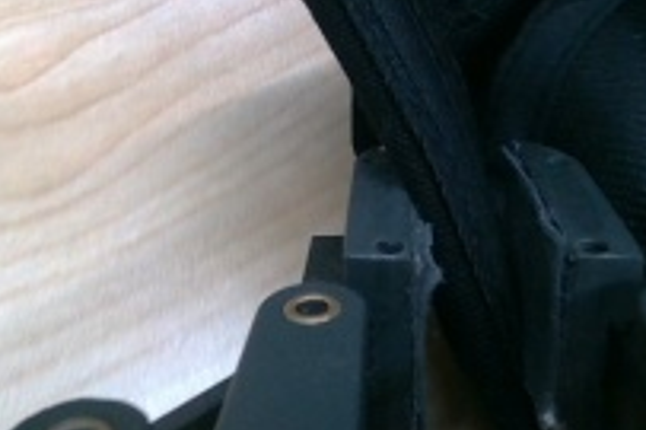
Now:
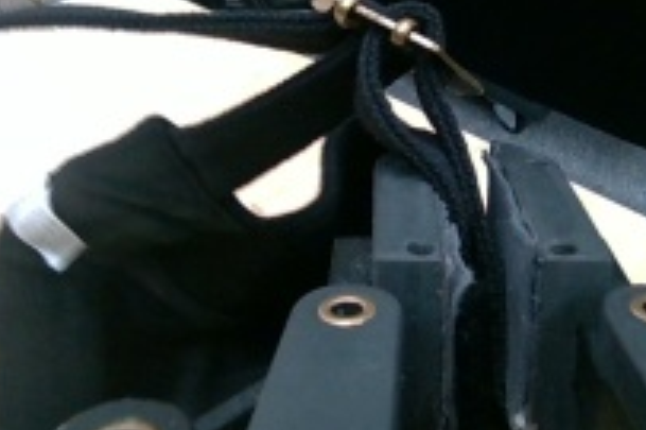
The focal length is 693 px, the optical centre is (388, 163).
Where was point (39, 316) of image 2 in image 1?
moved
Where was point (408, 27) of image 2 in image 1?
moved
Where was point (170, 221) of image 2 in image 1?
moved
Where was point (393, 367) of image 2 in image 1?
on the gripper
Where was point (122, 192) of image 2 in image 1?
moved
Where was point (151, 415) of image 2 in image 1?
on the gripper
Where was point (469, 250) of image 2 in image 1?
on the gripper
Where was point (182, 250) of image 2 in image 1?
moved
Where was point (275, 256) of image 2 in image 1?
moved
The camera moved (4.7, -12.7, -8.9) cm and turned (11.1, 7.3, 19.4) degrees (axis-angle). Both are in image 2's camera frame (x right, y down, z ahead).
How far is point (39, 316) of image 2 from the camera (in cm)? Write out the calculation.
Same point in image 1: it moved, so can't triangulate
Depth by eye ≈ 10.2 cm
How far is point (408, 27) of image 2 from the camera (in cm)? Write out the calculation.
Same point in image 1: it moved, so can't triangulate
Depth by eye ≈ 10.7 cm
